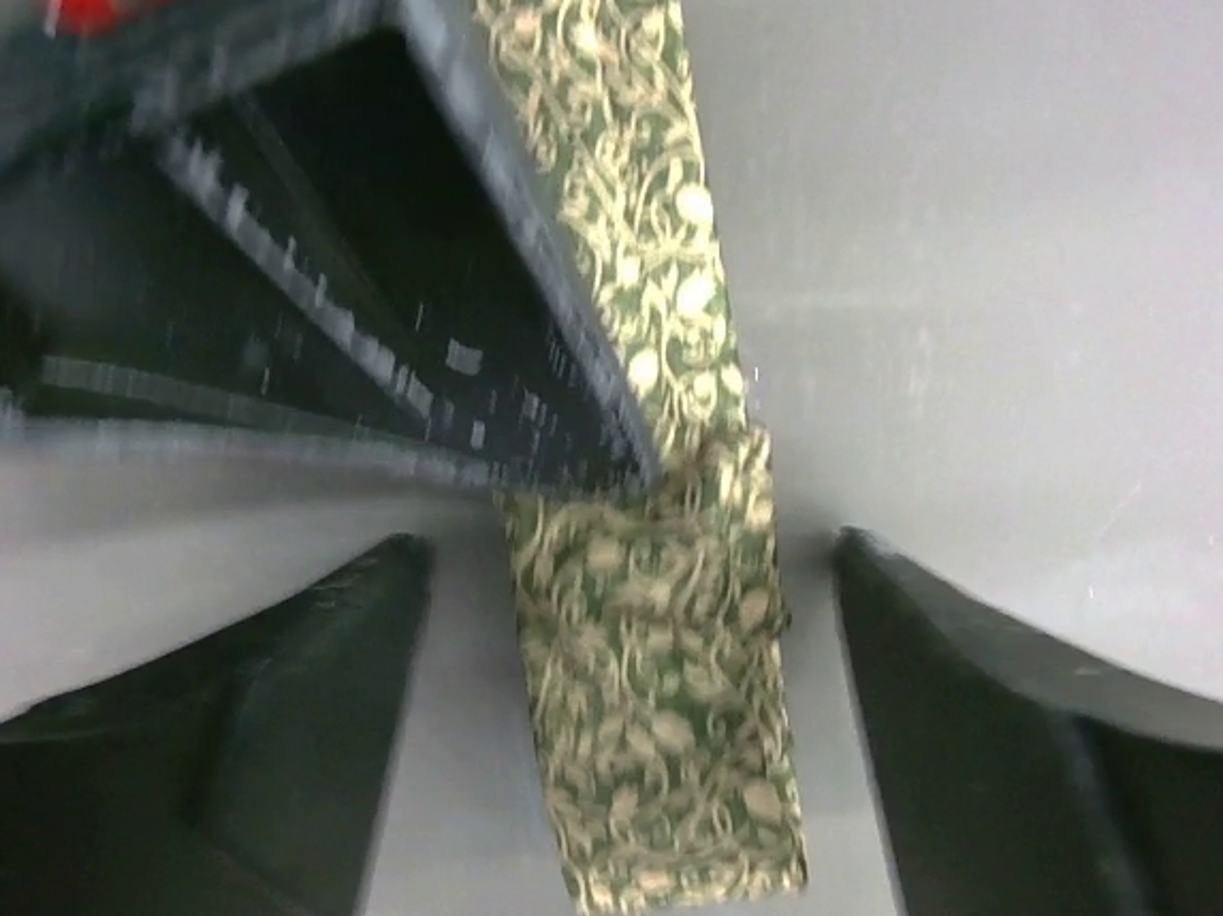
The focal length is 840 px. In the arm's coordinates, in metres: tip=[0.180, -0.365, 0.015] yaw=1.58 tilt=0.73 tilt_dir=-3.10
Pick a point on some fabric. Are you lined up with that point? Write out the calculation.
Fabric: at (649, 609)
Spot straight below the gripper: (626, 552)
Error right in the picture ~ 0.004 m
Error up in the picture ~ -0.004 m
Picture right, in the arm's axes = (cos(yaw), sin(yaw)) = (cos(1.58), sin(1.58)) = (-0.009, 1.000)
Picture up, in the arm's axes = (-sin(yaw), cos(yaw)) = (-1.000, -0.009)
Move = error right * picture right + error up * picture up = 0.004 * (-0.009, 1.000) + (-0.004) * (-1.000, -0.009) = (0.004, 0.004) m
New position = tip + move = (0.180, -0.365) + (0.004, 0.004) = (0.184, -0.361) m
Length of the move = sqrt(0.004**2 + 0.004**2) = 0.006 m
Lined up (within 0.02 m)? 0.006 < 0.02, so yes
